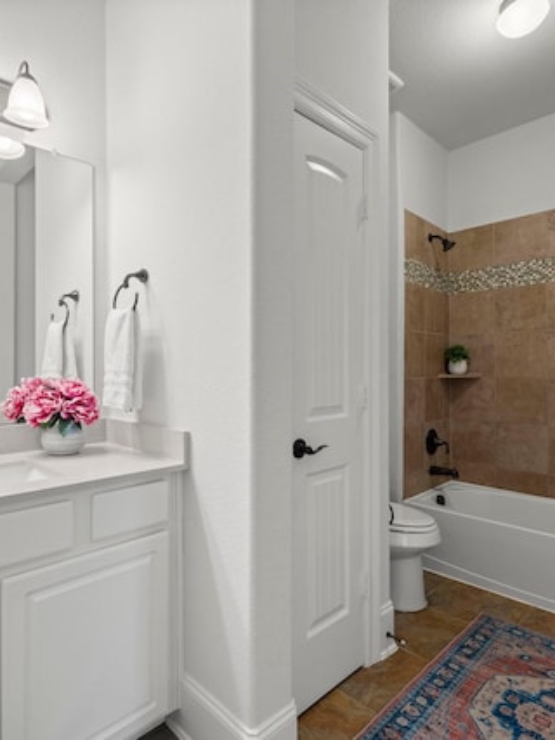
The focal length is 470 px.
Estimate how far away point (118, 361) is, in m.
1.623
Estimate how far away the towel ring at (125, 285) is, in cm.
168.0
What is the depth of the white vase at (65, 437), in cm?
163.1
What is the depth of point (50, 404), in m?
1.629
